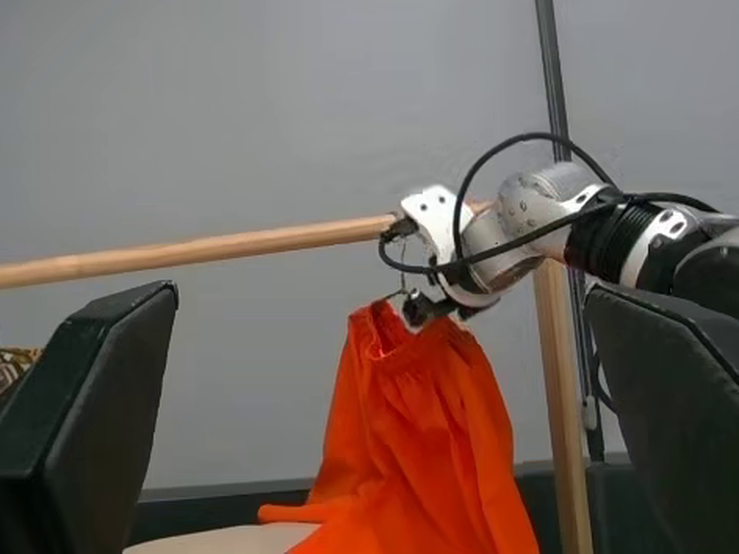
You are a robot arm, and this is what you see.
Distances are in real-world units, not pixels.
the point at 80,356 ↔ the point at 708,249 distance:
337 mm.
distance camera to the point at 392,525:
576 mm.
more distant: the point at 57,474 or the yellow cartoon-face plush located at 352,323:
Can't see any yellow cartoon-face plush.
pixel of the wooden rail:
182,255
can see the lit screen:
Nope.
